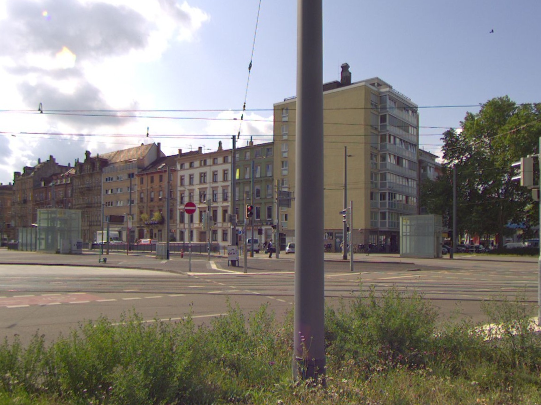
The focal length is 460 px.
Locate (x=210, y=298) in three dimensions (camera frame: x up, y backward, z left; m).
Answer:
(-2.31, -11.32, 1.52)

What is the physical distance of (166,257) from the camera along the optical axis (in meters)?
30.4

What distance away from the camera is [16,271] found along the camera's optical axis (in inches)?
728

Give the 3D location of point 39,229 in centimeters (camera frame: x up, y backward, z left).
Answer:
(-263, -4414, 2325)

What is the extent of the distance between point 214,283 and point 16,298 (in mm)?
6127

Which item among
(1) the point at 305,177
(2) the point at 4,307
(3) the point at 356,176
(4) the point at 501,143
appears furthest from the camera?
(1) the point at 305,177

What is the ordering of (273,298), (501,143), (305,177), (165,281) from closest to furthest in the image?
(273,298), (165,281), (501,143), (305,177)

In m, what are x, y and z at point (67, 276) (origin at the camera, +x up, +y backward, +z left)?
(-2.68, -16.70, 7.73)

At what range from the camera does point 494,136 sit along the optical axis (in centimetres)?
6077

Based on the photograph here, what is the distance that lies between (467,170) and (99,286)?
58.9 m

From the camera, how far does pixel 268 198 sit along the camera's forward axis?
247ft

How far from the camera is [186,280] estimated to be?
51.9ft

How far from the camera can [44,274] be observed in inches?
667

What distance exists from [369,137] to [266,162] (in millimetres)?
17175

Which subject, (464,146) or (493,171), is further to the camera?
(464,146)

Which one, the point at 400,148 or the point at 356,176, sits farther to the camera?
the point at 400,148

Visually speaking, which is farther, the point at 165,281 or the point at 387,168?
the point at 387,168

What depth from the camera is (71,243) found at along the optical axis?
42918mm

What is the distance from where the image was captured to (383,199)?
225 ft

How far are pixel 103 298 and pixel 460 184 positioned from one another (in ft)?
198

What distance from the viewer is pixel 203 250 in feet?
152

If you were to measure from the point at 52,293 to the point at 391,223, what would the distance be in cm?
6262

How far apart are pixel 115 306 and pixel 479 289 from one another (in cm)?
1114
